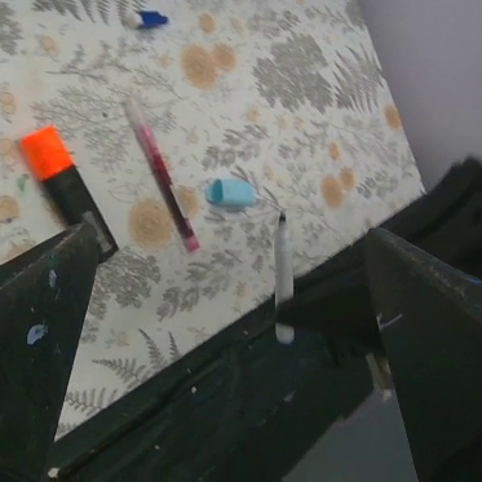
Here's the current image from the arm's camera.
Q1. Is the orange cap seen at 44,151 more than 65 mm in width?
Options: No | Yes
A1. No

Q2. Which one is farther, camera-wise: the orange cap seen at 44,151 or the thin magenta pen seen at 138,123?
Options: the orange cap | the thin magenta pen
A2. the thin magenta pen

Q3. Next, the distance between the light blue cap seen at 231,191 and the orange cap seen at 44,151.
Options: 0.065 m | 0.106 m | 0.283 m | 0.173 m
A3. 0.173 m

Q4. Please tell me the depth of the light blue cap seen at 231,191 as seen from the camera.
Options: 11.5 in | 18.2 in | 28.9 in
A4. 18.2 in

